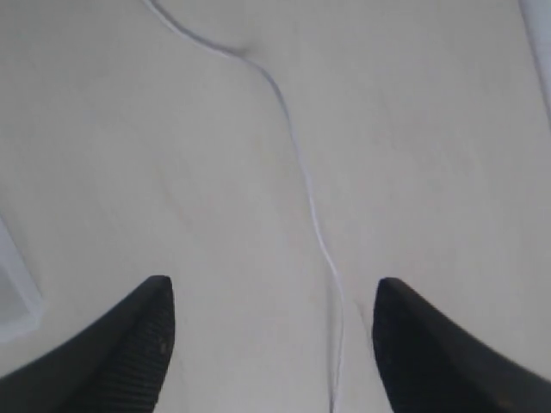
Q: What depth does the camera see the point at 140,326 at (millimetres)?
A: Approximately 92 mm
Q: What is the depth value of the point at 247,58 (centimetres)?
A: Approximately 19.2 cm
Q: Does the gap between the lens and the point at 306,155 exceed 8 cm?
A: Yes
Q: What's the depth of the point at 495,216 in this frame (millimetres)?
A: Approximately 242 mm
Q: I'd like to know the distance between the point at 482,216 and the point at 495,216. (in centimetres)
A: Approximately 0.9 cm
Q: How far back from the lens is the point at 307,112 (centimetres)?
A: Approximately 20.3 cm
